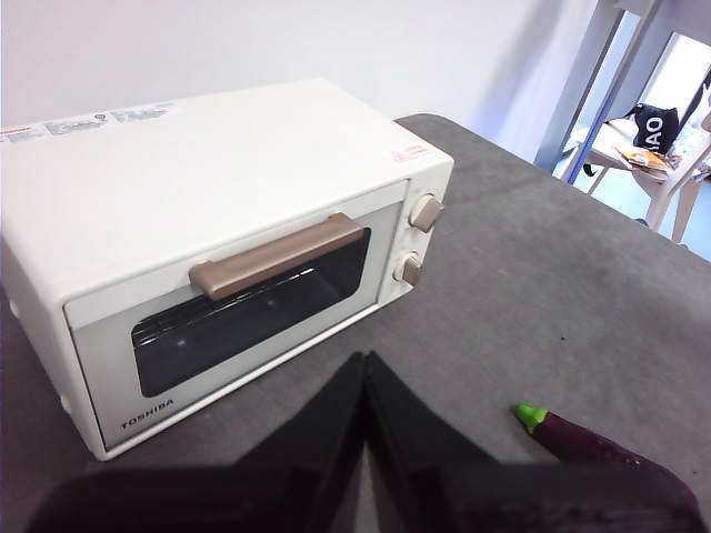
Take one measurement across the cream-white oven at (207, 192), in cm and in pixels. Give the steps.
Physical size ≈ 26.5 cm
Edges: (158, 104), (296, 353)
Apparent size = √((296 − 158)² + (353 − 104)²) = 285 px
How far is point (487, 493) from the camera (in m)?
0.05
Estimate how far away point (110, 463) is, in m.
0.42
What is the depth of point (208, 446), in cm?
44.2
